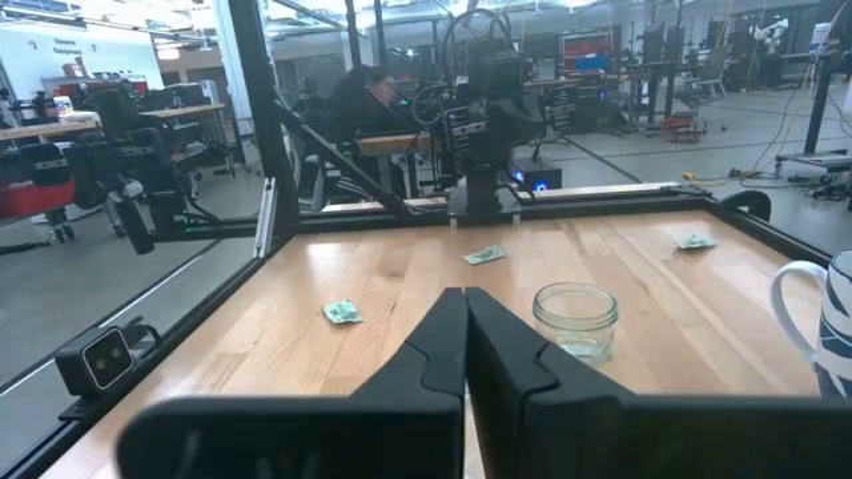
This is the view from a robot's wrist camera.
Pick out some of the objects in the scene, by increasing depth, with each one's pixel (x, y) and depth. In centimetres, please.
1. clear glass jar: [581, 319]; 36.4 cm
2. black square camera: [97, 358]; 38.5 cm
3. office chair: [47, 166]; 310.1 cm
4. office chair: [711, 72]; 436.5 cm

